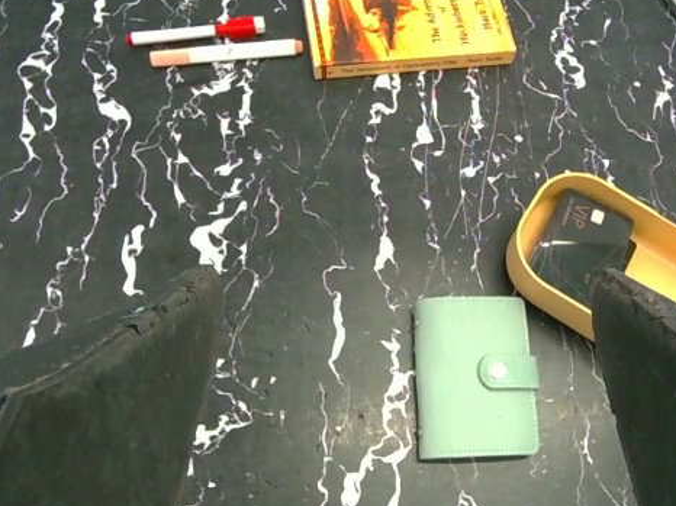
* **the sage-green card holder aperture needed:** 3.1 inches
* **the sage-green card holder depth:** 16.3 inches
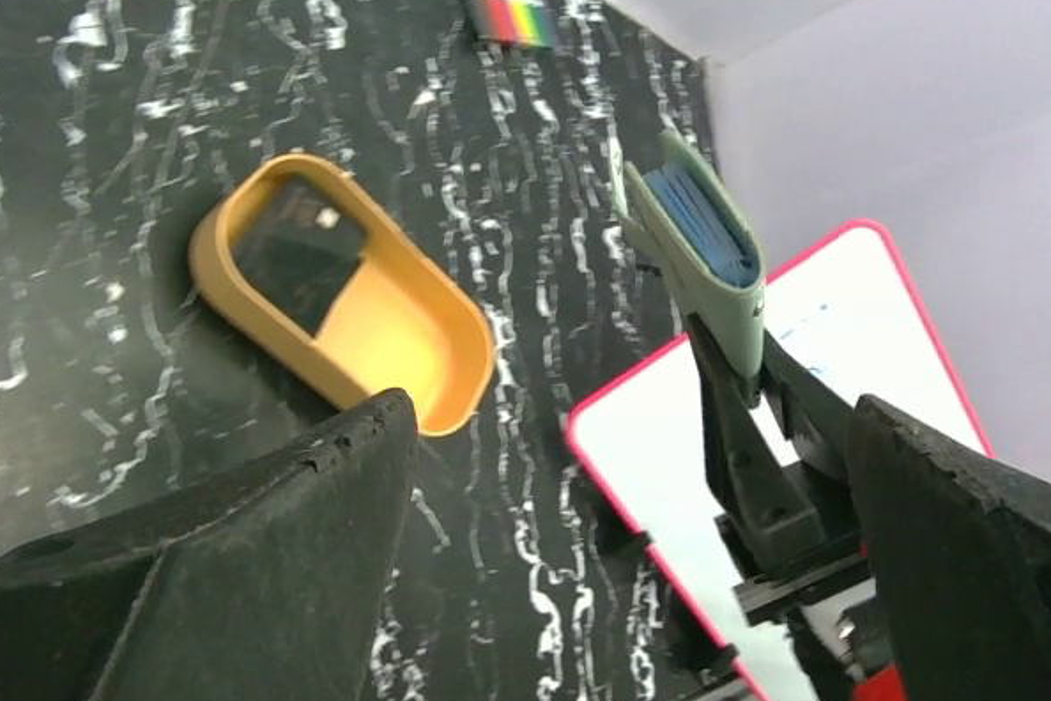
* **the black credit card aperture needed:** 2.4 inches
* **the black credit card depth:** 17.2 inches
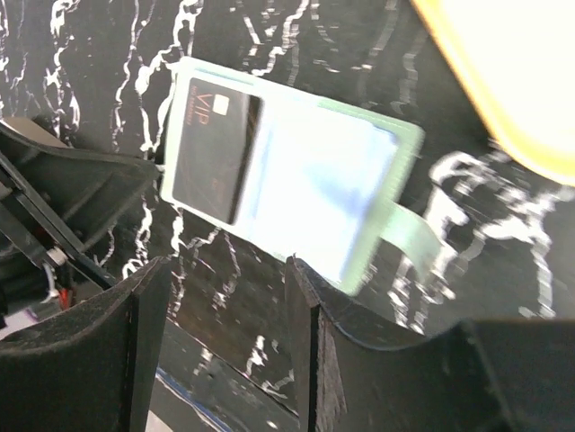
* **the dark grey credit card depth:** 9.8 inches
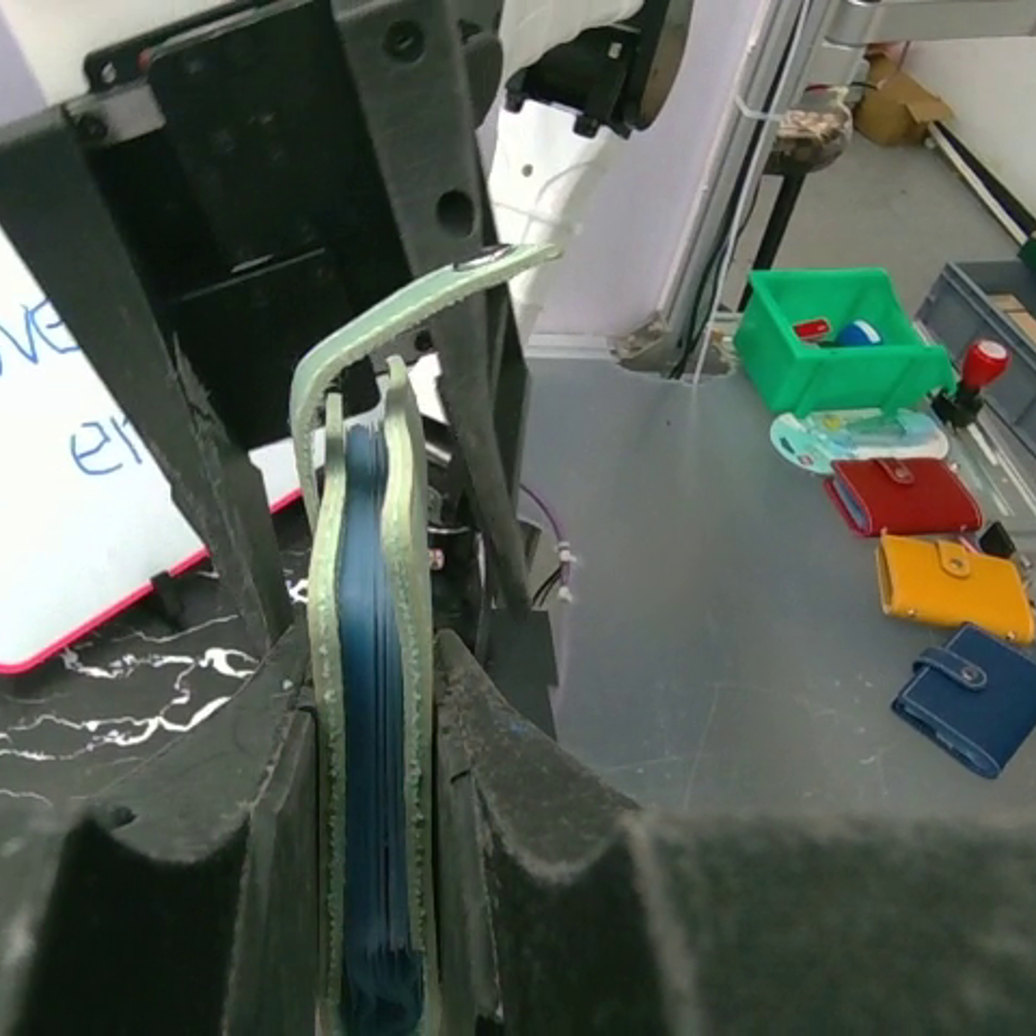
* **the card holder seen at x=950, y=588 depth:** 28.1 inches
